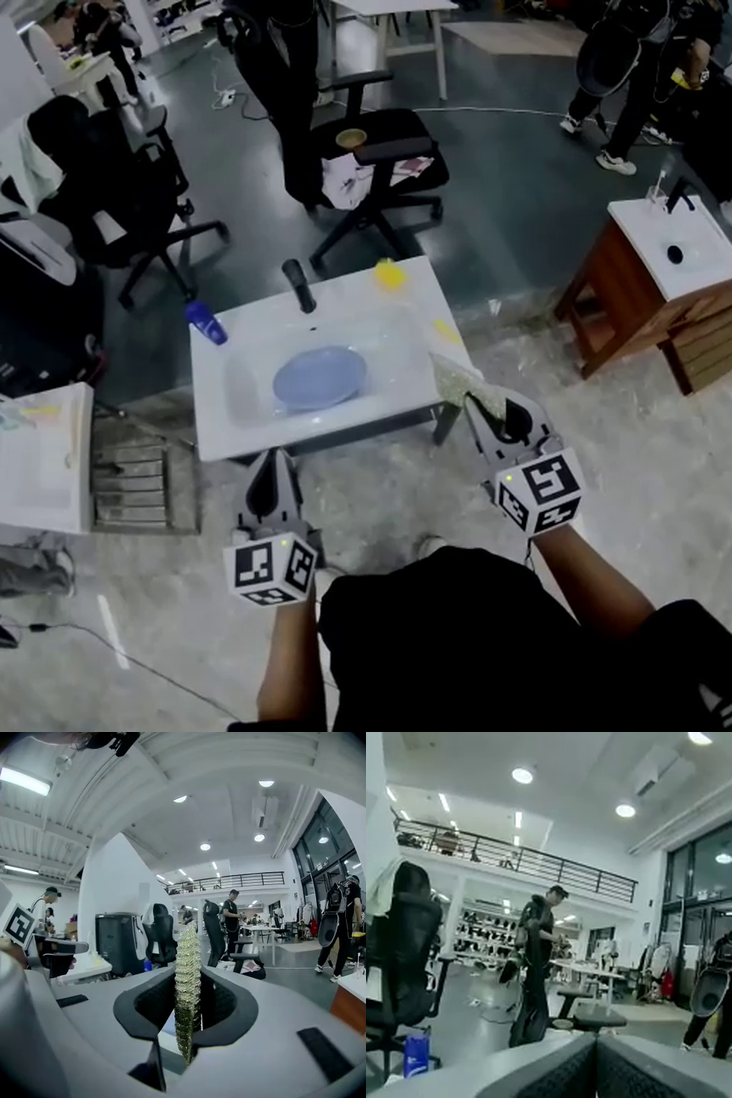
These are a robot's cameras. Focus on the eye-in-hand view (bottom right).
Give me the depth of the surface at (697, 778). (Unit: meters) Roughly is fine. 3.84m
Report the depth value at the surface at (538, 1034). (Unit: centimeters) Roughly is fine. 94cm
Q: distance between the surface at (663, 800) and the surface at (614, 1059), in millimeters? 6172mm
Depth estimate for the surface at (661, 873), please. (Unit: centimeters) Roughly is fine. 589cm
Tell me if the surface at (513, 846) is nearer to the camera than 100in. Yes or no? no
